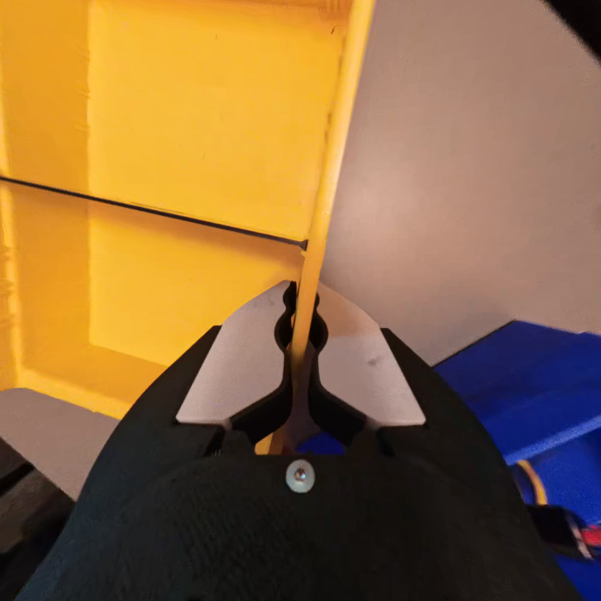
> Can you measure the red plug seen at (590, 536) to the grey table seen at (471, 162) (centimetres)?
23.3 cm
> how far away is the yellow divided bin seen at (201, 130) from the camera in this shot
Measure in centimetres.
16.9 cm
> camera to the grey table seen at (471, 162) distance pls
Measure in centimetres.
17.1 cm
